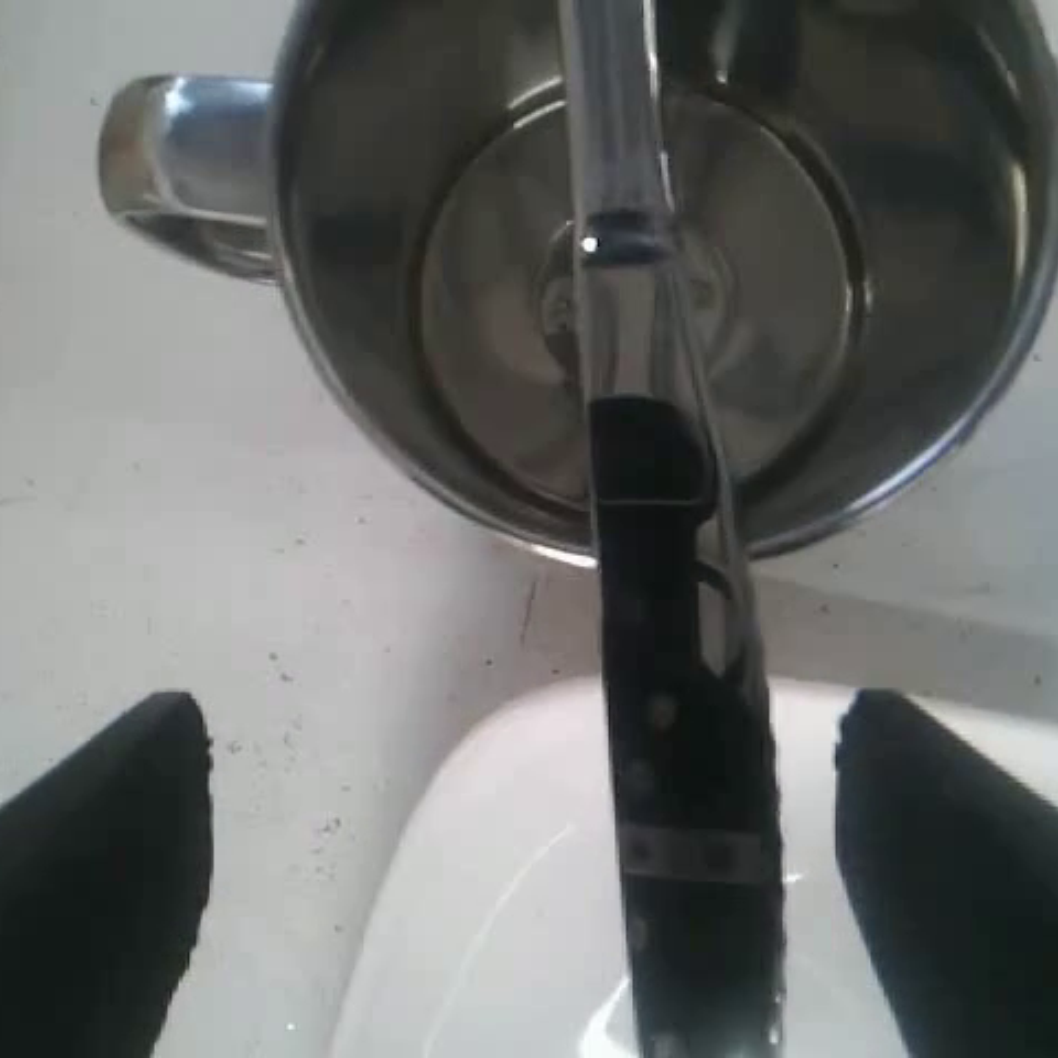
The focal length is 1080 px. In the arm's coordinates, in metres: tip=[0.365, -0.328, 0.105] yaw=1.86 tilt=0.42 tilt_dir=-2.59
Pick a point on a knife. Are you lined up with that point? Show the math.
Knife: at (673, 664)
Going straight down, the gripper lands at: (553, 707)
Gap right in the picture ~ 0.015 m
Gap up in the picture ~ 0.013 m
Picture right, in the arm's axes = (cos(yaw), sin(yaw)) = (cos(1.86), sin(1.86)) = (-0.285, 0.958)
Picture up, in the arm's axes = (-sin(yaw), cos(yaw)) = (-0.958, -0.285)
Move = gap right * picture right + gap up * picture up = 0.015 * (-0.285, 0.958) + 0.013 * (-0.958, -0.285) = (-0.017, 0.011) m
New position = tip + move = (0.365, -0.328) + (-0.017, 0.011) = (0.348, -0.317) m
Length of the move = sqrt((-0.017)**2 + 0.011**2) = 0.02025 m
Lined up (within 0.02 m)? 0.02025 >= 0.02, so no
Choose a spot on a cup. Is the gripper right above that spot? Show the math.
Cup: at (470, 287)
Going straight down, the gripper lands at: (553, 707)
Gap right in the picture ~ -0.016 m
Gap up in the picture ~ 0.068 m
Picture right, in the arm's axes = (cos(yaw), sin(yaw)) = (cos(1.86), sin(1.86)) = (-0.285, 0.958)
Picture up, in the arm's axes = (-sin(yaw), cos(yaw)) = (-0.958, -0.285)
Move = gap right * picture right + gap up * picture up = -0.016 * (-0.285, 0.958) + 0.068 * (-0.958, -0.285) = (-0.061, -0.035) m
New position = tip + move = (0.365, -0.328) + (-0.061, -0.035) = (0.304, -0.363) m
Length of the move = sqrt((-0.061)**2 + (-0.035)**2) = 0.070 m
Lined up (within 0.02 m)? 0.070 >= 0.02, so no
